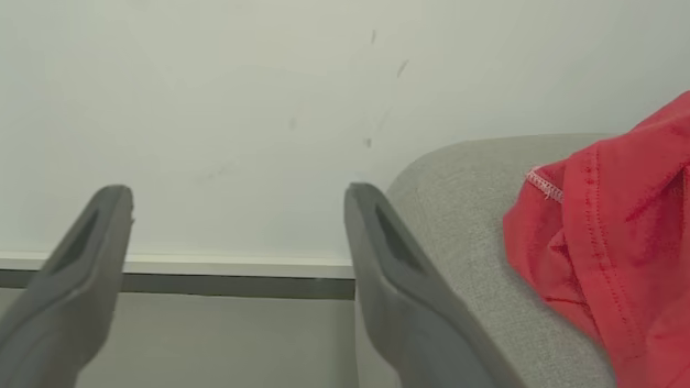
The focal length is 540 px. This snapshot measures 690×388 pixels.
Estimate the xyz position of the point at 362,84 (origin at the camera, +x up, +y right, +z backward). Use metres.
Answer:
(0.124, 0.018, -0.604)

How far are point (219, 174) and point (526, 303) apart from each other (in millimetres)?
433

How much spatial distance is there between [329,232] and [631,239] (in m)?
0.454

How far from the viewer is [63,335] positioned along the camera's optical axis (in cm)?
7.5

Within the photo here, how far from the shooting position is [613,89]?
0.620 meters

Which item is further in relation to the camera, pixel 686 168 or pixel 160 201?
pixel 160 201

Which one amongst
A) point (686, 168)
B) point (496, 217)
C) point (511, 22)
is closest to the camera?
point (686, 168)

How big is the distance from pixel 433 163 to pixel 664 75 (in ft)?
1.034

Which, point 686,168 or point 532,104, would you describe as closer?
point 686,168

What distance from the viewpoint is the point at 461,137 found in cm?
64.4

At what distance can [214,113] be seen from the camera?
0.613 m

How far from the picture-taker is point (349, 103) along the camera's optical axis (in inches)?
24.24

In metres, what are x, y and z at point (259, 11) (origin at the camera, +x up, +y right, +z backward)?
(0.195, -0.091, -0.554)

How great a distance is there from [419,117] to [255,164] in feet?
0.667

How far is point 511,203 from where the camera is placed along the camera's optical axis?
0.400 meters

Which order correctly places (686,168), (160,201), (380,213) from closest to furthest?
1. (380,213)
2. (686,168)
3. (160,201)

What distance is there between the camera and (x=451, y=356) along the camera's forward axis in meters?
0.073

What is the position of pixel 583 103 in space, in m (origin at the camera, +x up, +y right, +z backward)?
(0.100, 0.261, -0.628)

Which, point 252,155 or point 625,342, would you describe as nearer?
point 625,342

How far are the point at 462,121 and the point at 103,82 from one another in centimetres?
42.0

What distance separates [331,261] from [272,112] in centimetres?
23.1

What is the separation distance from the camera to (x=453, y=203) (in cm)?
41.9

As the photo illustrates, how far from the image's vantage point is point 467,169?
1.473ft
